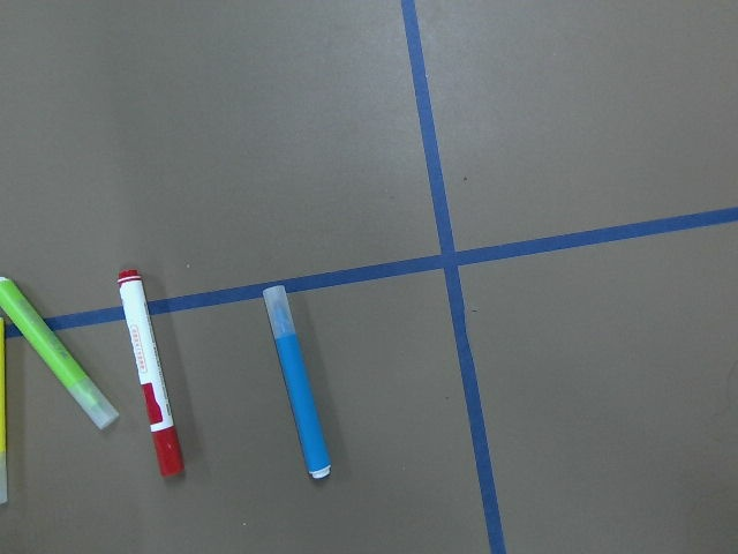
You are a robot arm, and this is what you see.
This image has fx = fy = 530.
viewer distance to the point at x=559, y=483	0.36 m
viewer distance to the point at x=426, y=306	0.38 m
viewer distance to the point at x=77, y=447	0.38 m
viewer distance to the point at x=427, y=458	0.37 m
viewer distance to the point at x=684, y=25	0.39 m
